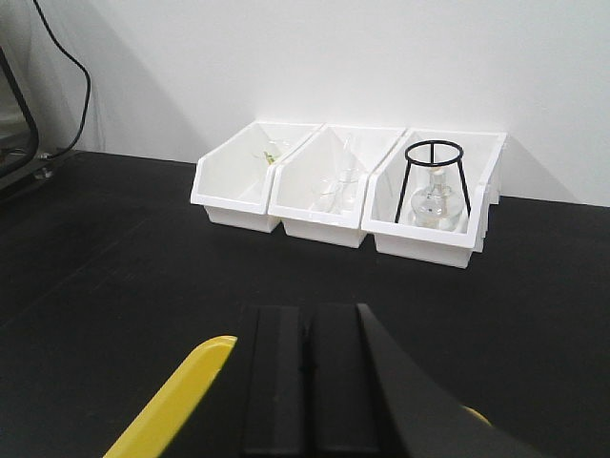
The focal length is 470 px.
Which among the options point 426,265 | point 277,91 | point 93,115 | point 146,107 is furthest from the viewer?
point 93,115

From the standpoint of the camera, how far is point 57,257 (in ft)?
2.70

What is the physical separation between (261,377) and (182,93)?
98.4 cm

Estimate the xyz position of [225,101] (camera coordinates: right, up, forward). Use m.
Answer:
(-0.159, 0.224, 0.954)

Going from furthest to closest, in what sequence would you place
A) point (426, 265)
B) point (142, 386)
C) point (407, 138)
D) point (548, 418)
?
point (407, 138) > point (426, 265) > point (142, 386) > point (548, 418)

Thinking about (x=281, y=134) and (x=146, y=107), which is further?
(x=146, y=107)

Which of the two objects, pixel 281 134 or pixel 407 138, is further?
pixel 281 134

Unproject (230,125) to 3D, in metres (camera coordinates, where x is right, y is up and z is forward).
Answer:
(-0.154, 0.181, 0.982)

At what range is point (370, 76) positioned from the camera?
0.79 meters

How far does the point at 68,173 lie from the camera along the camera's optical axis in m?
1.15

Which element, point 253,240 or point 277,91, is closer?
point 253,240

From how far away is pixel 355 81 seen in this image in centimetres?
80.2

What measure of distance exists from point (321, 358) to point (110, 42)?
1.08 meters

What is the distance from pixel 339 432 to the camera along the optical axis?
0.07m

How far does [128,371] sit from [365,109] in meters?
0.55

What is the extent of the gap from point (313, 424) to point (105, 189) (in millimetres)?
1061

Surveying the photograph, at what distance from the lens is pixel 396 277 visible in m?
0.65

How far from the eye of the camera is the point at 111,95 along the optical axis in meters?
1.10

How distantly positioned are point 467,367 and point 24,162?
1.03 m

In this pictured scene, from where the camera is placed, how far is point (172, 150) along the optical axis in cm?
110.1

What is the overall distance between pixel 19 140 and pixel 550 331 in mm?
1090

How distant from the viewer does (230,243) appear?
0.78 metres

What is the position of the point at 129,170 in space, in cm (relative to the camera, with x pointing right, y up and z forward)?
(-40.9, 9.9, 110.9)
